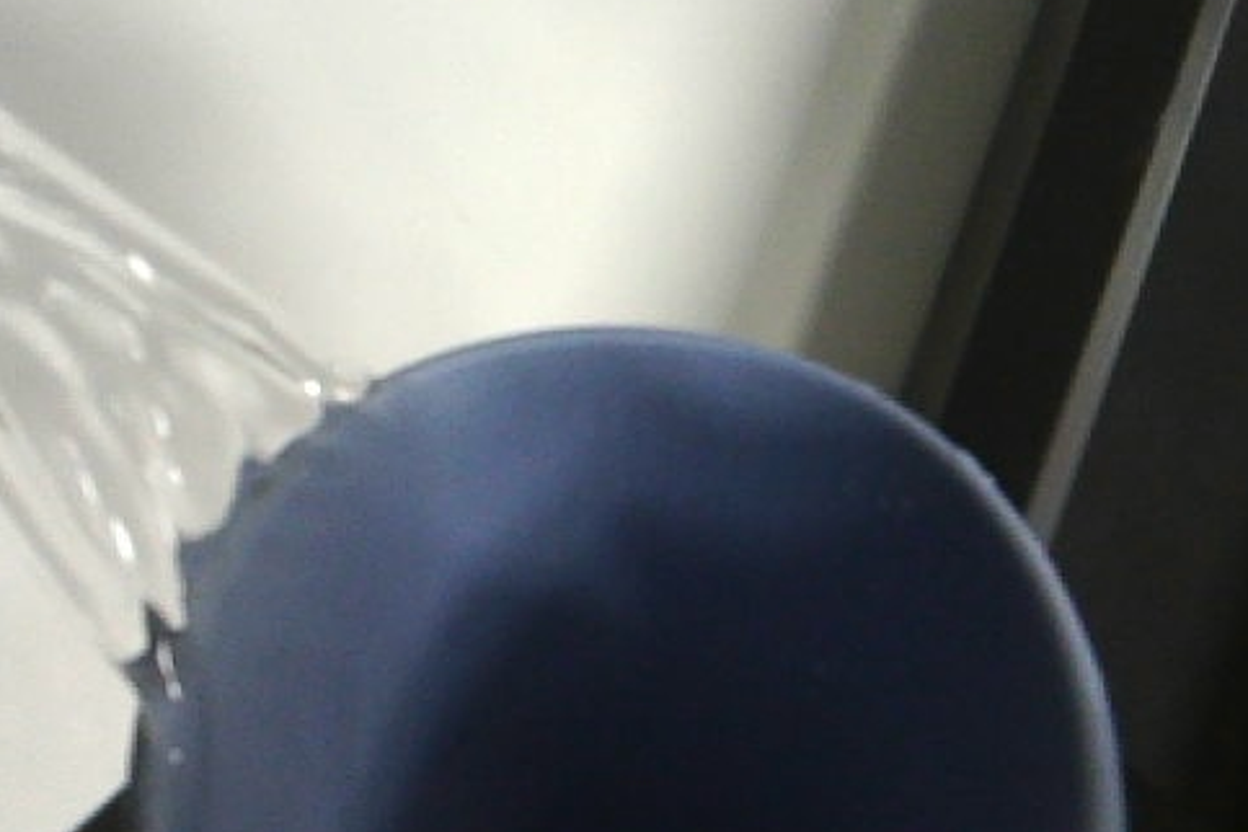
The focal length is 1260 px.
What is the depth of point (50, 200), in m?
0.304
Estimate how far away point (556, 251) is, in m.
0.305
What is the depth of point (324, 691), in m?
0.115
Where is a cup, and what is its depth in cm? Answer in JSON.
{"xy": [629, 742], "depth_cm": 14.3}
